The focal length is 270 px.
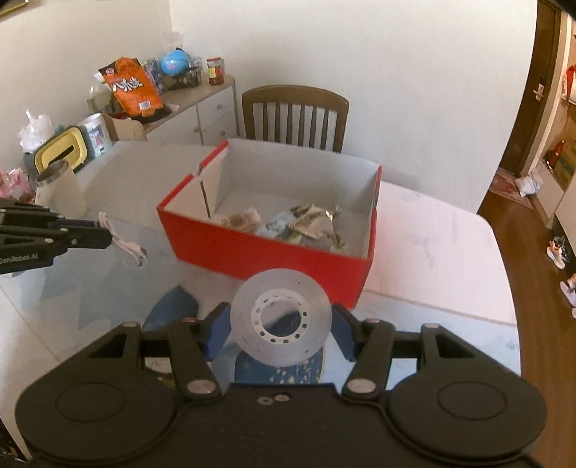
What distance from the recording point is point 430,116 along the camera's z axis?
3.135 feet

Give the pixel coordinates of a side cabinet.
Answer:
(178, 109)

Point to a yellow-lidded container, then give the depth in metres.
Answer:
(58,154), 0.550 metres

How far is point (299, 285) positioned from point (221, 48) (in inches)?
51.18

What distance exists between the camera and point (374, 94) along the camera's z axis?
38.93 inches

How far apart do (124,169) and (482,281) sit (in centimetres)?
85.4

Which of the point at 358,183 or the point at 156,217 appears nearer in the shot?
the point at 358,183

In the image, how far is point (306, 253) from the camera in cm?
29.2

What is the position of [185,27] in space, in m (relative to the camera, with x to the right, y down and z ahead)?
(-0.492, -1.022, 0.977)

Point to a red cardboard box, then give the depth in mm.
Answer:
(266,251), 312 mm

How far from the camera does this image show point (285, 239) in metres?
0.39

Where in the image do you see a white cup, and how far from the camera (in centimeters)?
(60, 188), 40.3 centimeters

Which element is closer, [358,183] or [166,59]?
[358,183]

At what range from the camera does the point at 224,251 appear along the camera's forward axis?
1.127 feet

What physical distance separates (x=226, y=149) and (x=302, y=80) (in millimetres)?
794

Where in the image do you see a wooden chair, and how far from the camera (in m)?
(295, 94), 1.033 m

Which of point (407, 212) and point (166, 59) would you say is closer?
point (407, 212)

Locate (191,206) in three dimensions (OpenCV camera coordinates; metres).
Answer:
(-0.153, -0.045, 0.413)

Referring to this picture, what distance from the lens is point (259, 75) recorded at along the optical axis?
1089 mm

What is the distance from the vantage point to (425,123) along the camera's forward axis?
98.5 cm

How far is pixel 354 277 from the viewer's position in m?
0.30

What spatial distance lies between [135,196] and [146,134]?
33.4 cm

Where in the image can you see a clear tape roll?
(281,320)
